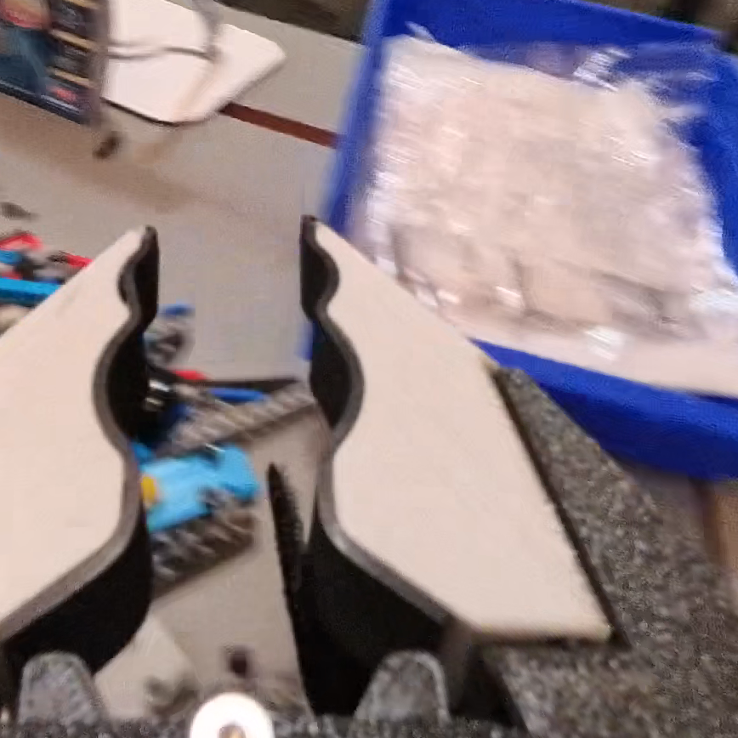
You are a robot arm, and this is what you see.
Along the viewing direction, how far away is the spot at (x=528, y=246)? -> 34.0 centimetres
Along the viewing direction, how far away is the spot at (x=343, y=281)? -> 11.4 centimetres
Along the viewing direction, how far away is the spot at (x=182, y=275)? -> 34.3 centimetres
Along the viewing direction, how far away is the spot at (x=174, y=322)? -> 31.3 centimetres
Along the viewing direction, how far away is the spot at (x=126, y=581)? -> 7.1 centimetres
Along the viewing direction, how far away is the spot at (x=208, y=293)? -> 33.9 centimetres
